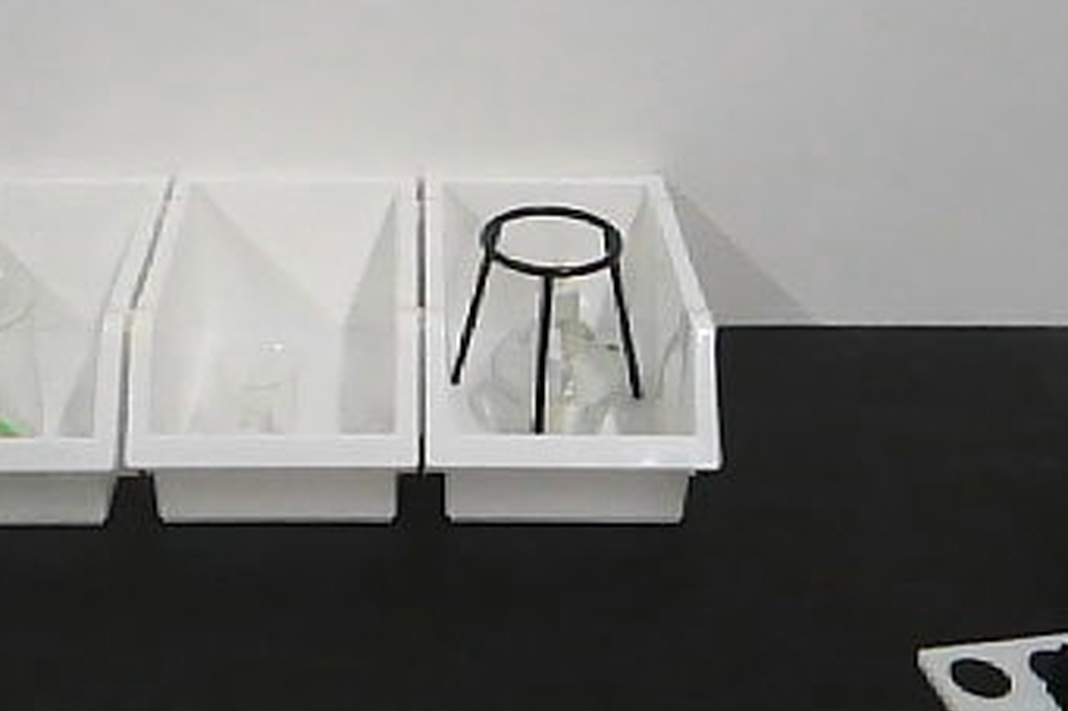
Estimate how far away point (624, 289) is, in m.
0.999
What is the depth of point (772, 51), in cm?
95.5
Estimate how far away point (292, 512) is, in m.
0.838
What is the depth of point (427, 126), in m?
0.982
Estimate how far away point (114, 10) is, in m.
0.941
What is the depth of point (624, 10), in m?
0.941
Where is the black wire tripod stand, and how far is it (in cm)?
(606, 264), 98.8 cm
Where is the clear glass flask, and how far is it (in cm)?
(587, 393), 92.0 cm
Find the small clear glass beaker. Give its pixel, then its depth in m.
(258, 371), 0.970 m
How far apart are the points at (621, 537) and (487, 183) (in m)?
0.254
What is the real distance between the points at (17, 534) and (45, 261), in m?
0.212
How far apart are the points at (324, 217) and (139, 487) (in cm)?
23.3
